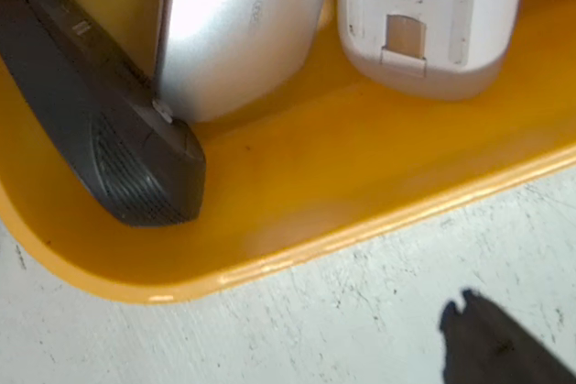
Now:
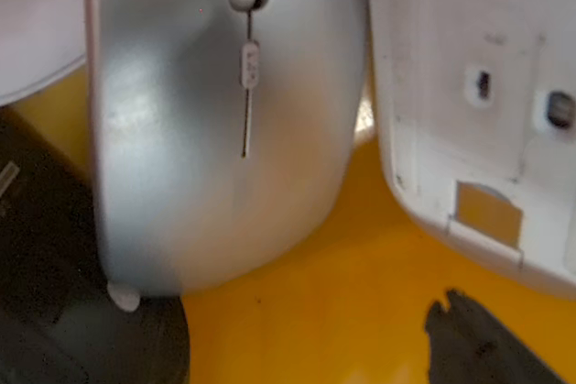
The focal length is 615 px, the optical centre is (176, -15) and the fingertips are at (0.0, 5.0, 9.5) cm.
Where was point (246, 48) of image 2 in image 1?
out of view
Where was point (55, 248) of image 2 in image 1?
[127, 63]
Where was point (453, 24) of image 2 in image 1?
out of view
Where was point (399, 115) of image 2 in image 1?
out of view
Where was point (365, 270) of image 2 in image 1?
[322, 118]
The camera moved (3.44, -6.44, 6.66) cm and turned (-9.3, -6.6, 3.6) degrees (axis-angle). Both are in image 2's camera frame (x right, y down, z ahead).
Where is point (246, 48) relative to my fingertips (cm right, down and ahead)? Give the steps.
Same point in image 1: out of view, so can't triangulate
Depth by eye: about 11.8 cm
Right of the camera = (x - centre x) * depth / focal length = (246 - 176) * 11.8 / 615 = 1.3 cm
Down from the camera = (y - centre y) * depth / focal length = (48 - (-15)) * 11.8 / 615 = 1.2 cm
From the fingertips = (right, down, depth) - fingertips = (1.3, 1.2, 11.8) - (0.0, 5.0, 9.5) = (1.3, -3.8, 2.3) cm
Would the fingertips close on that exact spot? no
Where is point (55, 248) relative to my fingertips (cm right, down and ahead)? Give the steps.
Same point in image 1: (127, 63)
Lens distortion: small
With the camera's turn undone = (127, 63) rotated by (9.3, 6.6, -3.6) degrees = (200, -37)
Parallax in y = -37 - 248 = -285 px
Pixels from centre = -37 - (-15) = -22 px
Depth = (focal length * move down - pixels from centre * move ahead) / parallax = (615 * (-6.44) - (-22) * 6.66) / (-285) = (-3960.6 - (-146.52)) / (-285) = -3814.08 / (-285) = 13.4 cm
Right of the camera: about -2.6 cm
Down from the camera: about 5.4 cm
From the fingertips = (right, down, depth) - fingertips = (-2.6, 5.4, 13.4) - (0.0, 5.0, 9.5) = (-2.6, 0.4, 3.9) cm
Would the fingertips close on that exact spot? no
